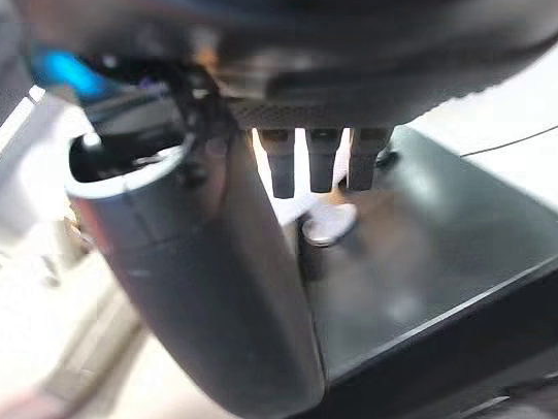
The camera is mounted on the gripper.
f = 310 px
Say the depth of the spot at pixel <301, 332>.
8.0 cm
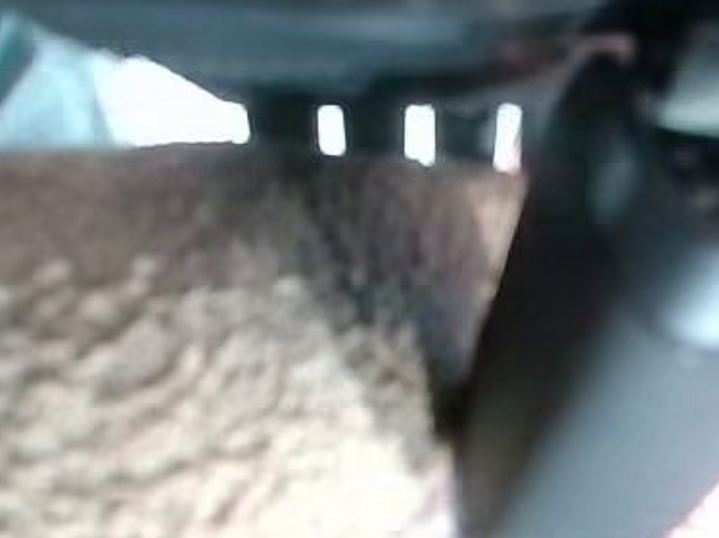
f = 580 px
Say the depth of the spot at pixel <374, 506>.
8.8 cm
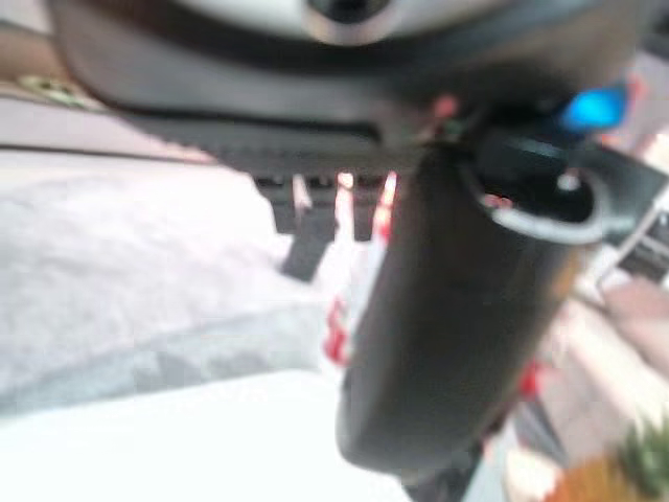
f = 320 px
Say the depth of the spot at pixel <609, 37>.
4.1 cm
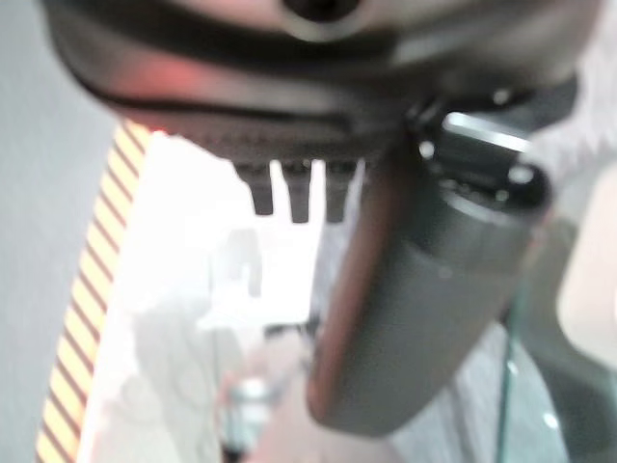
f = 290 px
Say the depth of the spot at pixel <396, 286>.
7.5 cm
